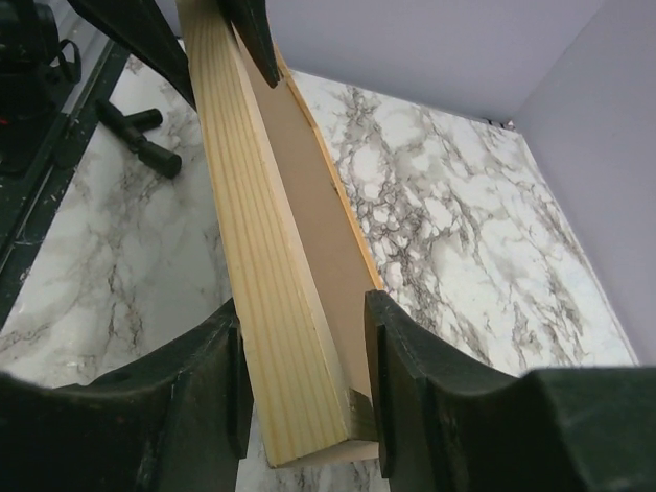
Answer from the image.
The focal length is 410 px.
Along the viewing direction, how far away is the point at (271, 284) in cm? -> 11.7 centimetres
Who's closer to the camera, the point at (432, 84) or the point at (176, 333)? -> The point at (176, 333)
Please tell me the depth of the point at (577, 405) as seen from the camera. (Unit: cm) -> 3.2 centimetres
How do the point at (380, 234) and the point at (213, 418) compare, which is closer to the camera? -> The point at (213, 418)
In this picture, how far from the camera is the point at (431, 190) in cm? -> 60.9 centimetres
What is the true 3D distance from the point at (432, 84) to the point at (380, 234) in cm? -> 41.5 centimetres
